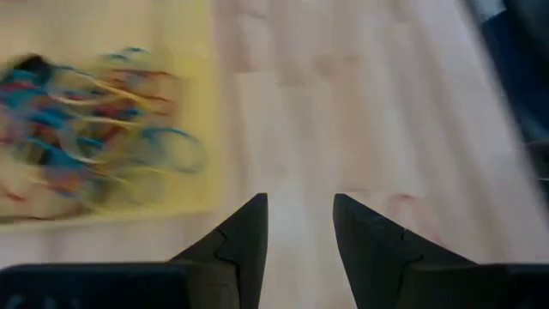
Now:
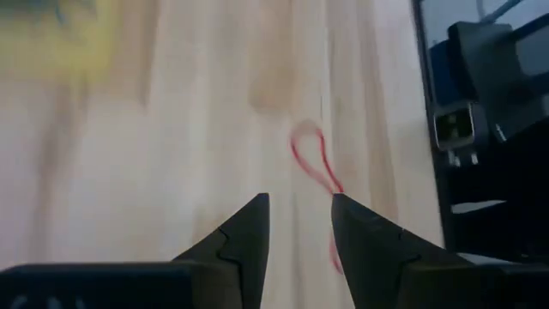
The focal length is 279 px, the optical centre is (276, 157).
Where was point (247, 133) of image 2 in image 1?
hidden
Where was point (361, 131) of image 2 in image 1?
[458, 186]
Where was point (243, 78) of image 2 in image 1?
[333, 165]
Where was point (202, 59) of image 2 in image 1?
[294, 157]
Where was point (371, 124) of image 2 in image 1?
[467, 175]
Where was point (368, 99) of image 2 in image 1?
[457, 148]
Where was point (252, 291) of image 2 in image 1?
on the gripper
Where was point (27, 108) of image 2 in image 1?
[171, 245]
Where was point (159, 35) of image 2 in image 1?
[253, 146]
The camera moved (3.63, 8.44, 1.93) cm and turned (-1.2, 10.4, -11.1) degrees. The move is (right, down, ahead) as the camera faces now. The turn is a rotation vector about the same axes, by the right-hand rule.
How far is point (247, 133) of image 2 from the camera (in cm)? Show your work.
Match in image 1: hidden, so can't triangulate
Depth ≈ 25.8 cm
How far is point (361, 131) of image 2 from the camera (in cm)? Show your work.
Match in image 1: (458, 186)
Lens distortion: small
With the camera's turn undone = (458, 186) rotated by (1.2, -10.4, 11.1) degrees = (385, 204)
Shift in y = 204 − 131 = 73 px
Pixels from centre = 204 − 157 = 47 px
Depth = (focal length × move down − pixels from centre × move ahead) ÷ shift = (279 × 8.44 − 47 × 1.93) ÷ 73 = (2354.76 − 90.71) ÷ 73 = 2264.05 ÷ 73 = 31.0 cm
